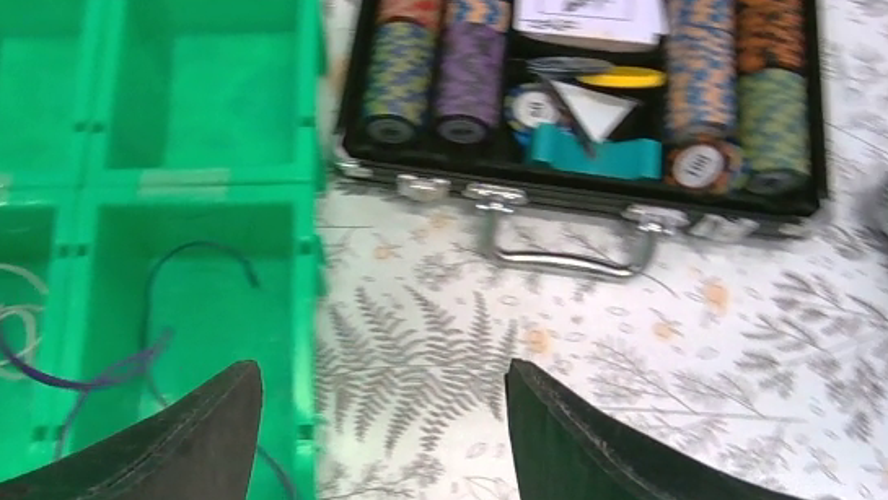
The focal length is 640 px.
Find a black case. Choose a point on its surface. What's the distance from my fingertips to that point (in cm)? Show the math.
Where the fingertips would meet: pixel (382, 378), depth ≈ 14.9 cm
Black case: pixel (432, 170), depth ≈ 37.9 cm
Ahead = object depth − fingertip depth = 37.9 − 14.9 = 23.0 cm
Right of the fingertips ≈ 2.7 cm
Down from the fingertips ≈ -9.3 cm
Distance = √(ahead² + right² + down²) = √(23.0² + 2.7² + (-9.3)²) = 25.0 cm
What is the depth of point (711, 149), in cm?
38.3
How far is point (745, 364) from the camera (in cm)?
38.1
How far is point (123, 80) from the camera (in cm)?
35.9
